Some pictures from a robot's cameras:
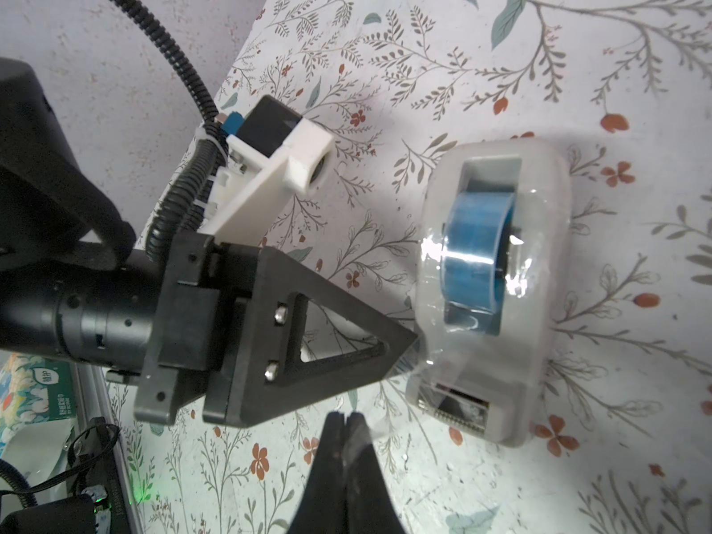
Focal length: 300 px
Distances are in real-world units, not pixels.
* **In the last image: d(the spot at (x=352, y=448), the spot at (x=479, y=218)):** 0.083 m
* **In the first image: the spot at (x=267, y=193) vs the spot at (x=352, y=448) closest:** the spot at (x=352, y=448)
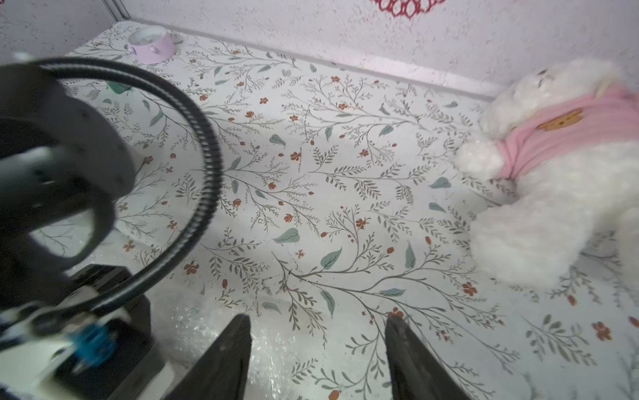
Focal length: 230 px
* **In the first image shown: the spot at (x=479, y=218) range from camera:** 0.111 m
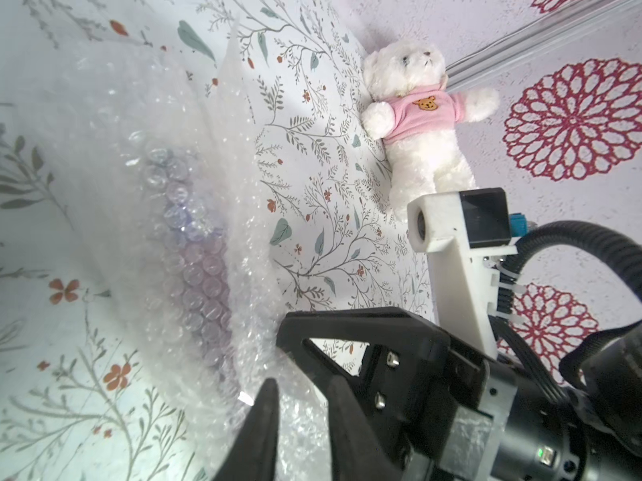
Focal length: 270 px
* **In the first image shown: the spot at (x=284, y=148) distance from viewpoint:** 0.153 m
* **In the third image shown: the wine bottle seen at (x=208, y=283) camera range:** 0.133 m
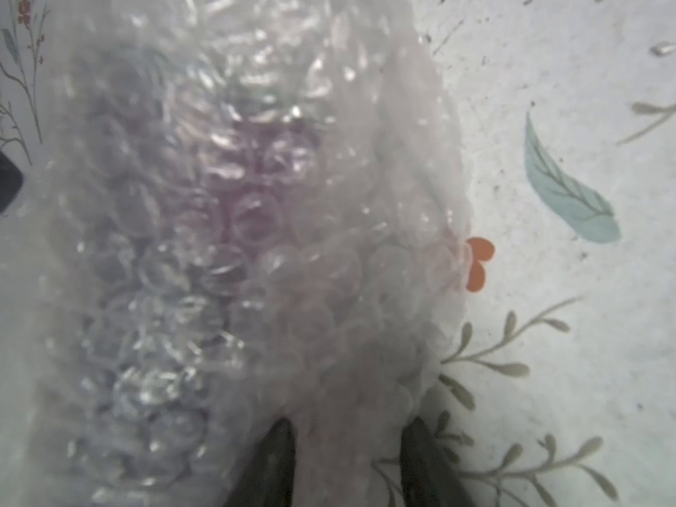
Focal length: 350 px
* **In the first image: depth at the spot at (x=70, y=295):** 0.125 m
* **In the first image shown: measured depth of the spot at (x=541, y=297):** 0.113 m
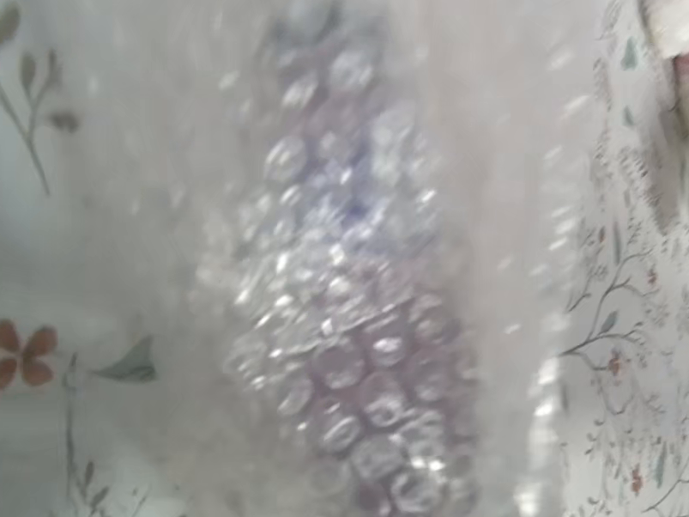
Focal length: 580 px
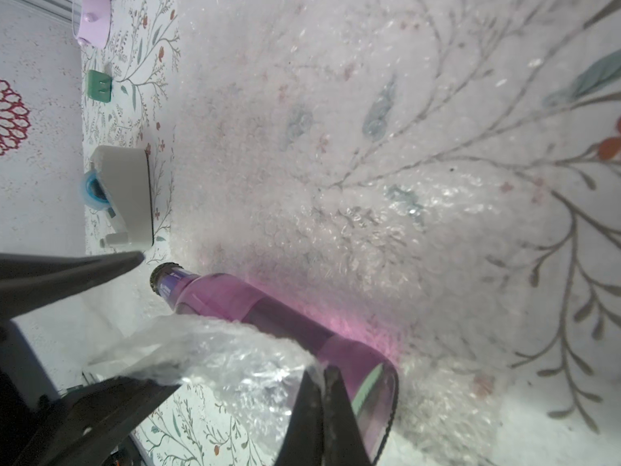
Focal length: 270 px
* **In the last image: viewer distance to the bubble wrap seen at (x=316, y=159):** 0.163 m
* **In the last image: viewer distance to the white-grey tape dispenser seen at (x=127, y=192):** 0.330 m
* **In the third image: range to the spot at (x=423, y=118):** 0.434 m
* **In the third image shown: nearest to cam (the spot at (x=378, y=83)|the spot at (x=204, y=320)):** the spot at (x=204, y=320)
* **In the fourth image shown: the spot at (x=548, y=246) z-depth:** 0.079 m
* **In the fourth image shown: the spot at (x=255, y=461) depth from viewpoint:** 0.081 m
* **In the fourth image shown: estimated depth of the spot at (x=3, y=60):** 0.207 m
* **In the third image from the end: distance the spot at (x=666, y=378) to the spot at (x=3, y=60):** 0.322 m
